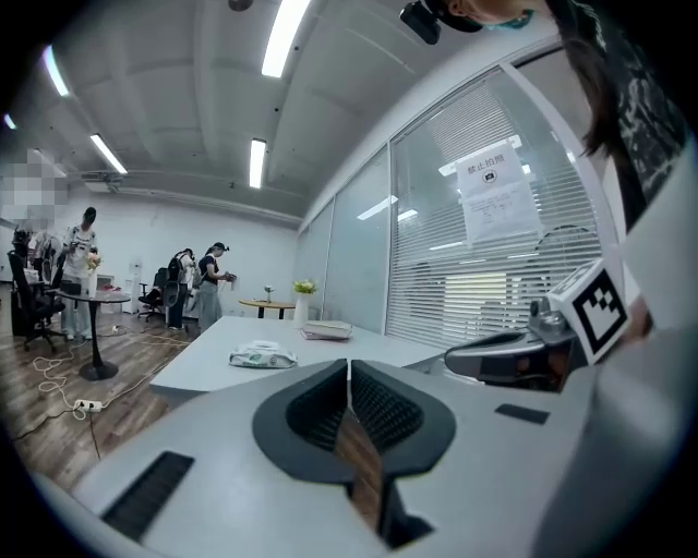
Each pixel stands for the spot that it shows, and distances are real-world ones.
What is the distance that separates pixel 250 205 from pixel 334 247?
2871 millimetres

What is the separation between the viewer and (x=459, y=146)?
26.89 inches

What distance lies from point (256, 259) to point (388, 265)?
12.309 feet

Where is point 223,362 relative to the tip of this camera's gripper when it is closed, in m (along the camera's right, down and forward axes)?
(-0.387, 0.201, 0.287)

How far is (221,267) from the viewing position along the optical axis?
3.387m

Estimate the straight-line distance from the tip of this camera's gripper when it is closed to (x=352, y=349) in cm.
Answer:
66.7

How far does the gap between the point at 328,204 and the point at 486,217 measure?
7.404 feet

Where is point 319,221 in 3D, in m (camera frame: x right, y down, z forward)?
(-0.509, -0.997, 2.757)

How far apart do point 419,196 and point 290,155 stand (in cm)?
325.6

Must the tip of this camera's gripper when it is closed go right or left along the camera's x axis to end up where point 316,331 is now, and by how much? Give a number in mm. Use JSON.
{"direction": "left", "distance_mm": 169}

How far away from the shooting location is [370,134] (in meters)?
1.626

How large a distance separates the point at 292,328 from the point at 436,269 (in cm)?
92.9

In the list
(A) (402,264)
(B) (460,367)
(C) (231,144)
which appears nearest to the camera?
(B) (460,367)

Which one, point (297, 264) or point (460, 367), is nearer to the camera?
point (460, 367)

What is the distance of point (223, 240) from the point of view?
344.9 cm

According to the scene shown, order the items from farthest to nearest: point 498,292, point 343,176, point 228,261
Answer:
point 228,261, point 343,176, point 498,292

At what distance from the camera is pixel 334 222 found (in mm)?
2120

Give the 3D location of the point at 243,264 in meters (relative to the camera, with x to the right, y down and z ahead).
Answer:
(-2.568, -0.360, 3.652)

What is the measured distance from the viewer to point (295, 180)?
3.665 metres

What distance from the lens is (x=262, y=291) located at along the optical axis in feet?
12.465

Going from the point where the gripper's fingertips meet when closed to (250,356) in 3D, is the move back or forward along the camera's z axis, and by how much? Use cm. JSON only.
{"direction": "forward", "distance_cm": 29.8}

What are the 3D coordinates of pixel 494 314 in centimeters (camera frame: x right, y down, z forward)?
(59.9, 14.6, 53.6)

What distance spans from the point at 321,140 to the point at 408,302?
321.4 cm

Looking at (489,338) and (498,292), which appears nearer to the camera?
(489,338)

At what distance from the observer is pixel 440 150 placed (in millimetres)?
804

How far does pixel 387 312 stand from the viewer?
1.075 m

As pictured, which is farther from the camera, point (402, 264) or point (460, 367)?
point (402, 264)
